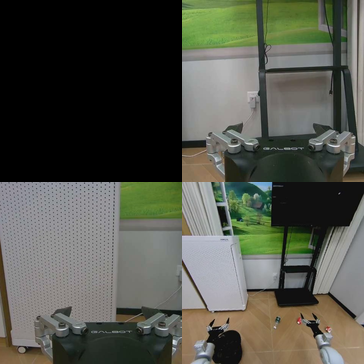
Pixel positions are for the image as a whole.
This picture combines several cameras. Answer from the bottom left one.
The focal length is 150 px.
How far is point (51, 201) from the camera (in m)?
0.63
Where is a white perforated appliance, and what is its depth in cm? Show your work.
Position in the image: (56, 254)
Edge pixels: (3, 263), (116, 263)
Apparent size = 116 − 3 = 113 px
Real size ≈ 53.9 cm
Distance = focal length × real size / apparent size = 150 × 53.9 / 113 = 71.5 cm
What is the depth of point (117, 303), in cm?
126.2
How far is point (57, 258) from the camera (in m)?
0.68
